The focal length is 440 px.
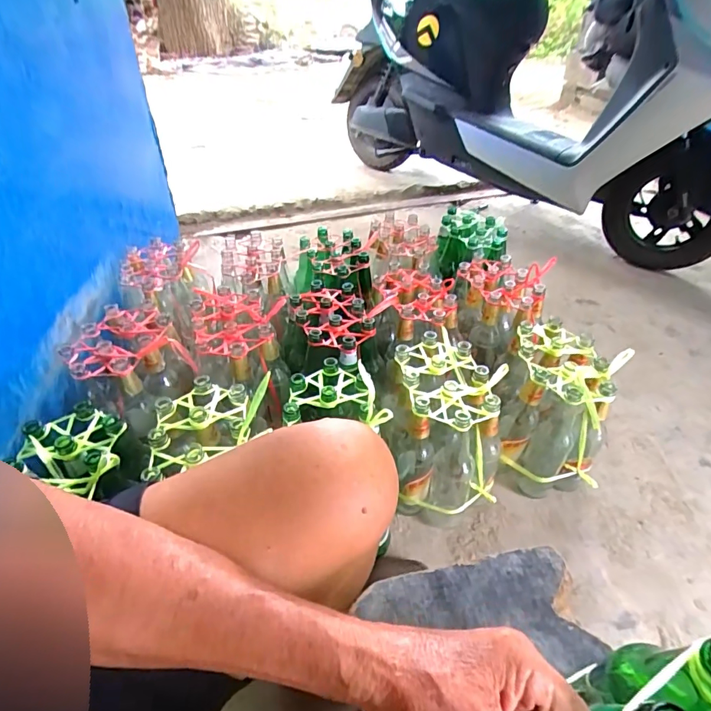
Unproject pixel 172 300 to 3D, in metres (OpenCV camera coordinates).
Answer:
(-0.454, -0.136, 1.101)

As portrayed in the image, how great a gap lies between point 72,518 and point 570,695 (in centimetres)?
30.7

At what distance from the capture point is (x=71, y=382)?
87.1 cm

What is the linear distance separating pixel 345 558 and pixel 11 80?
2.968ft

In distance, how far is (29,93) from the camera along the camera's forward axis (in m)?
0.774

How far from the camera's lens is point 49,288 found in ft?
2.705

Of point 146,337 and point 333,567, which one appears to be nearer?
point 333,567

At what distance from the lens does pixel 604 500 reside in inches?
35.80

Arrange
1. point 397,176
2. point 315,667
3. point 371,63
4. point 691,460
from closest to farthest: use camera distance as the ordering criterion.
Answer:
1. point 315,667
2. point 691,460
3. point 371,63
4. point 397,176

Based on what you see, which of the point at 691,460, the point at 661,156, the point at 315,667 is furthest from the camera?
the point at 661,156

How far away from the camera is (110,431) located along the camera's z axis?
68.4 centimetres

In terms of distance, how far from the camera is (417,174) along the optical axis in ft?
8.053

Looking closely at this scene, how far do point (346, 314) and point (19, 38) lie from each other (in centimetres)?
72.9

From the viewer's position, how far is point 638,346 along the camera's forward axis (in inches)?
52.09

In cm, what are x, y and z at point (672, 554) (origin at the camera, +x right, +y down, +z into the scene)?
(60.1, 37.8, 84.0)

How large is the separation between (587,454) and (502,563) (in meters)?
0.387

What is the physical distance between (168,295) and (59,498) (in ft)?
2.983

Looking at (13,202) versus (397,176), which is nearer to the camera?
(13,202)

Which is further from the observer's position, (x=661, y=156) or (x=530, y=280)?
(x=661, y=156)

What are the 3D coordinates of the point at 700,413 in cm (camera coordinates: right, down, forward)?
(87.0, 14.7, 111.6)

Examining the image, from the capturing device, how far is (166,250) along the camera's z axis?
3.793ft

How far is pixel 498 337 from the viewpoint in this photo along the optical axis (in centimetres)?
106.5

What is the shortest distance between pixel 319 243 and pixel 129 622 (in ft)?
3.439
